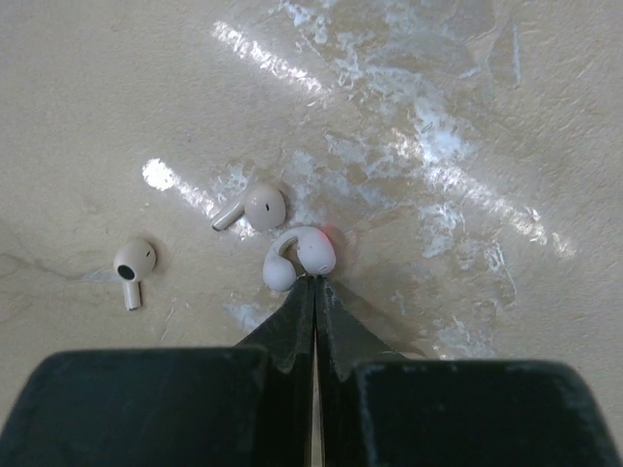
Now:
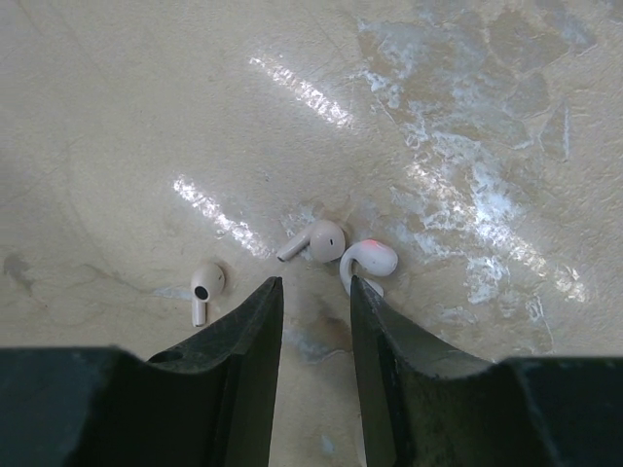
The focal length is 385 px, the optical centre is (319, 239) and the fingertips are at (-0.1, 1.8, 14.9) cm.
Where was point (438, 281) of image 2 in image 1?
[387, 236]
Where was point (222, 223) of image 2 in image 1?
[146, 193]
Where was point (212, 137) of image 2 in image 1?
[124, 97]
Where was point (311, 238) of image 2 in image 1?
[246, 205]
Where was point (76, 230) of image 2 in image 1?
out of view
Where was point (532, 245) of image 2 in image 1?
[487, 186]
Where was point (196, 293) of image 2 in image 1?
[120, 272]
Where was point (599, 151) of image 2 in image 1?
[553, 72]
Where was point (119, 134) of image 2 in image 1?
[20, 103]
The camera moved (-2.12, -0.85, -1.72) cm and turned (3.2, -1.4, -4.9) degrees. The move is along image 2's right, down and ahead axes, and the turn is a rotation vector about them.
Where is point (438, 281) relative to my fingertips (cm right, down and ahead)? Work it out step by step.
In image 1: (387, 236)
Lens distortion: small
Without the rotation = (387, 236) rotated by (-3.2, 1.4, 4.9) degrees = (396, 264)
Disparity in x = 396 - 438 = -42 px
Pixels from centre = 396 - 319 = 77 px
Depth = (focal length * move right - pixels from centre * move ahead) / disparity = (385 * (-2.12) - 77 * (-1.72)) / (-42) = (-816.2 - (-132.44)) / (-42) = -683.76 / (-42) = 16.3 cm
Right of the camera = (x - centre x) * depth / focal length = (438 - 319) * 16.3 / 385 = 5.0 cm
Down from the camera = (y - centre y) * depth / focal length = (281 - 239) * 16.3 / 385 = 1.8 cm
Offset = (right, down, depth) - fingertips = (5.0, 1.8, 16.3) - (-0.1, 1.8, 14.9) = (5.1, 0.0, 1.4) cm
Between the fingers? no
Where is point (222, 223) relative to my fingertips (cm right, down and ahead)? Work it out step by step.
In image 1: (146, 193)
Lens distortion: small
Without the rotation = (146, 193) rotated by (-3.2, 1.4, 4.9) degrees = (162, 201)
Disparity in x = 162 - 222 = -60 px
Pixels from centre = 162 - 319 = -157 px
Depth = (focal length * move right - pixels from centre * move ahead) / disparity = (385 * (-2.12) - (-157) * (-1.72)) / (-60) = (-816.2 - 270.04) / (-60) = -1086.24 / (-60) = 18.1 cm
Right of the camera = (x - centre x) * depth / focal length = (222 - 319) * 18.1 / 385 = -4.6 cm
Down from the camera = (y - centre y) * depth / focal length = (223 - 239) * 18.1 / 385 = -0.8 cm
Offset = (right, down, depth) - fingertips = (-4.6, -0.8, 18.1) - (-0.1, 1.8, 14.9) = (-4.5, -2.6, 3.2) cm
Between the fingers? no
